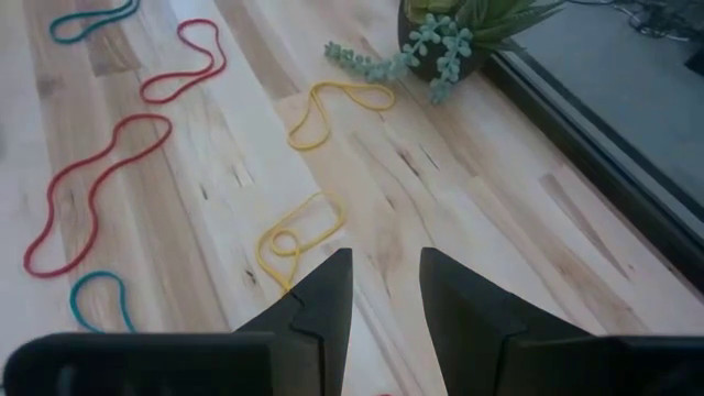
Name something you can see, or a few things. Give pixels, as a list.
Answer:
- yellow band [297, 238]

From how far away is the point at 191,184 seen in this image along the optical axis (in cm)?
27.1

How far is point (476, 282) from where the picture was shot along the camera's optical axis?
0.267 feet

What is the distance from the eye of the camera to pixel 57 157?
269 mm

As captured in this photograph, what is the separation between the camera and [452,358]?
0.082 m

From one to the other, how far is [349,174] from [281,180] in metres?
0.055

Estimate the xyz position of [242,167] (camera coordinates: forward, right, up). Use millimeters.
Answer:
(285, -89, 26)

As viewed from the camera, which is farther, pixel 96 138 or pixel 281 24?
pixel 281 24

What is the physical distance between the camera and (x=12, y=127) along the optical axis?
0.278 metres

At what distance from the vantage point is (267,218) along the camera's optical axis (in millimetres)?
264

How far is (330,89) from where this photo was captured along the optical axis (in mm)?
344

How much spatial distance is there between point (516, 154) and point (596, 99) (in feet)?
6.012

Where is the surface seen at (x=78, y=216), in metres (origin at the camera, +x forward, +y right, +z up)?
(0.247, -0.192, -0.011)

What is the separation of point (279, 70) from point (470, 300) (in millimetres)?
328

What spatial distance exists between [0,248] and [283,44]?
0.285m

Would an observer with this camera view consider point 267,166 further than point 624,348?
Yes

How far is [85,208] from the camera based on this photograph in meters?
0.250

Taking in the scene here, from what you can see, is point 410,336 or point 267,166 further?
point 267,166
